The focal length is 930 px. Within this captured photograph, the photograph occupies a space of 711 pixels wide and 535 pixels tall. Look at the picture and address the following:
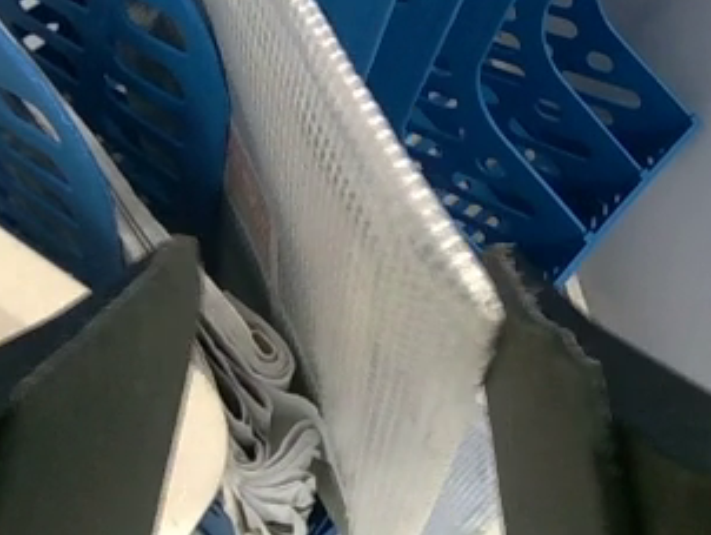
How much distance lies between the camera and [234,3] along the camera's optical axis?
0.642 ft

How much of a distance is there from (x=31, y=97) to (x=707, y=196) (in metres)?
0.405

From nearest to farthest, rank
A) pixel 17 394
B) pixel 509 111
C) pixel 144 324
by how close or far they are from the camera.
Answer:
1. pixel 17 394
2. pixel 144 324
3. pixel 509 111

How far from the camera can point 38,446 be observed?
0.080m

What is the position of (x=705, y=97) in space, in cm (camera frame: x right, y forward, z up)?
(19.3, 49.7, 9.4)

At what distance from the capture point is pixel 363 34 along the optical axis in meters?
0.292

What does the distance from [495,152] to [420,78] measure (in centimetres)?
10.0

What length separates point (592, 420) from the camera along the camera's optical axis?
82 millimetres

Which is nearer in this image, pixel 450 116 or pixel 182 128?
pixel 182 128

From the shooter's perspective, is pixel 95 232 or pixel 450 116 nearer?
pixel 95 232

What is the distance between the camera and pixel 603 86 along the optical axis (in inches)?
20.45

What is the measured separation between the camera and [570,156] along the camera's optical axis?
1.635ft

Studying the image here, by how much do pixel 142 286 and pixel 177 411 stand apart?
0.025m

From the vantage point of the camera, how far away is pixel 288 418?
256 millimetres

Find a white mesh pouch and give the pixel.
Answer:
(260,55)

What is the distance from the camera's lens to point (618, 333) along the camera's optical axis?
1.980ft

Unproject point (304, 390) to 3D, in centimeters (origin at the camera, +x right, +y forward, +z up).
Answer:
(-1.4, 25.7, -3.3)

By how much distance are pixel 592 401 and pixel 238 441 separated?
17.6 cm
